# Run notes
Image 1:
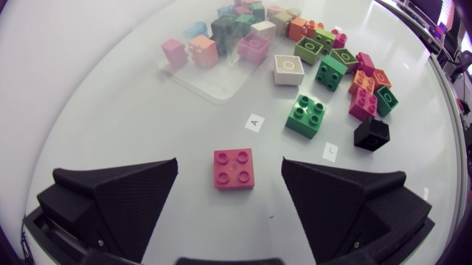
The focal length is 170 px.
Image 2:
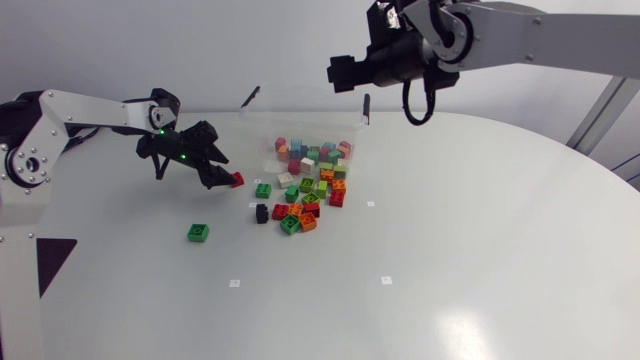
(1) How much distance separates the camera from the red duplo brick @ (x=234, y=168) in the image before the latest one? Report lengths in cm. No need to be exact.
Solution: 13
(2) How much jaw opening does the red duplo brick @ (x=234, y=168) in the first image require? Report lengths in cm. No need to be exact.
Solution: 3
